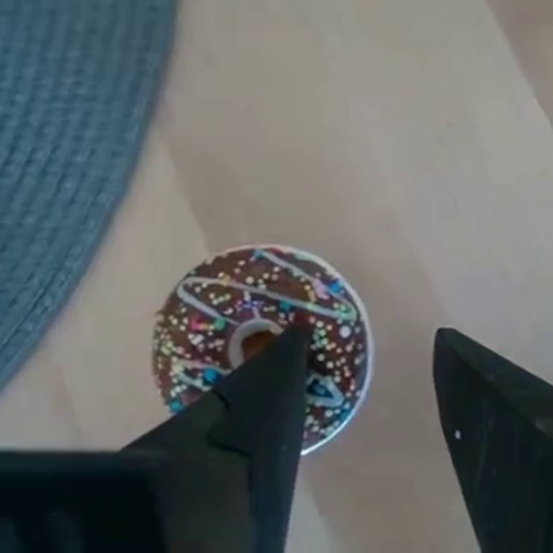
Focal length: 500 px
Prompt: Identify whether the end effector should move up or down in the wrist image to point at the tiny sprinkled donut.
Response: In my own camera frame, to point at the tiny sprinkled donut I have to go up.

Prompt: lateral offset of the tiny sprinkled donut from the gripper fingers?
Response: The left-right offset of the tiny sprinkled donut with respect to the end effector is 2.5 centimeters to the left.

Prompt: Along the approach direction, how far is the tiny sprinkled donut past the fingertips?
Response: Ignoring sideways offset, the tiny sprinkled donut is ahead of the fingertips along the tool axis by 0.6 centimeters.

